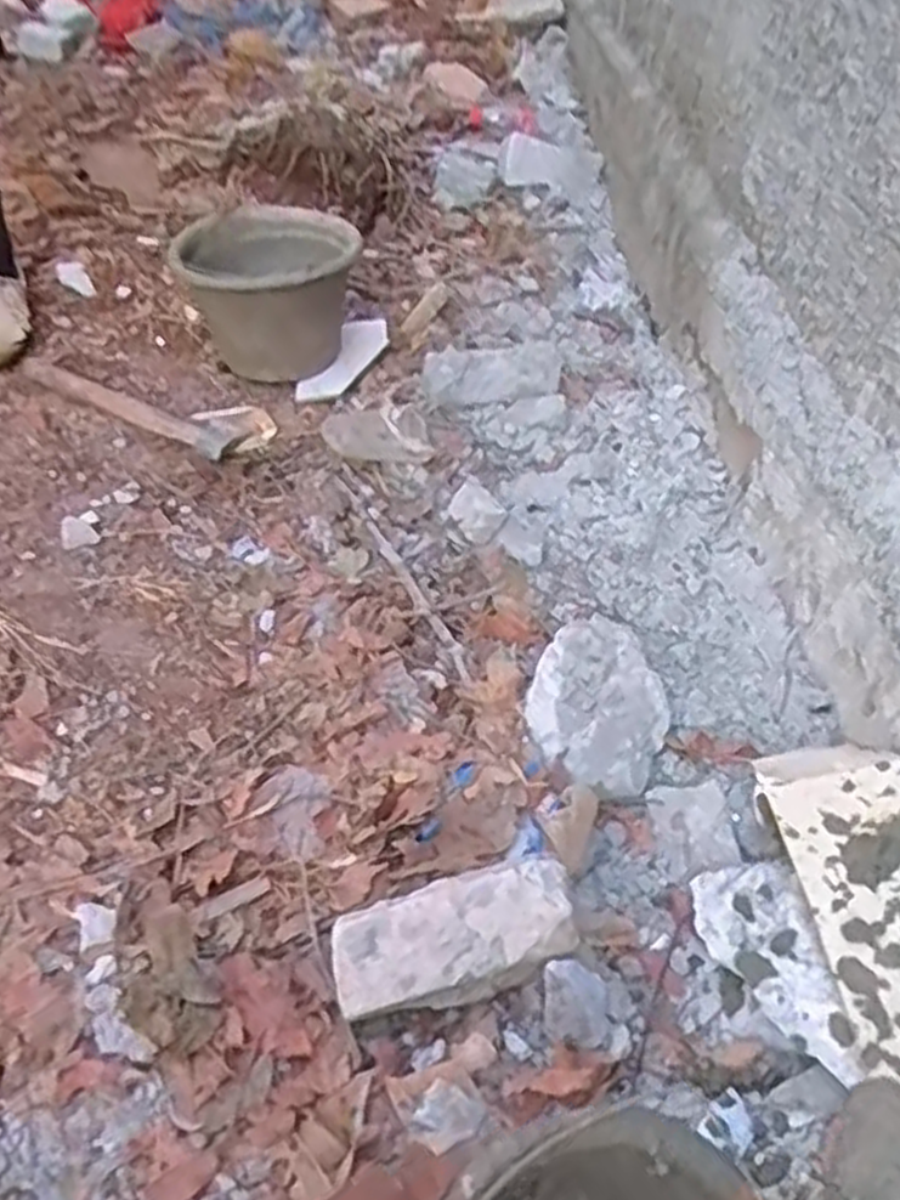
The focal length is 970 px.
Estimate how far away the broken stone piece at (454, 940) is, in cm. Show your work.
Edge pixels: (333, 972), (573, 910)
Physical size ≈ 20.9 cm
Size in pixels = √((573 - 333)² + (972 - 910)²) = 248 px
Distance from the camera = focal length × physical size / size in pixels = 970 × 20.9 / 248 = 81.7 cm
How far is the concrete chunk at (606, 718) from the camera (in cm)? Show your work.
Edge pixels: (599, 614), (600, 796)
Physical size ≈ 19.5 cm
Size in pixels = √((600 - 599)² + (796 - 614)²) = 182 px
Distance from the camera = focal length × physical size / size in pixels = 970 × 19.5 / 182 = 103.9 cm
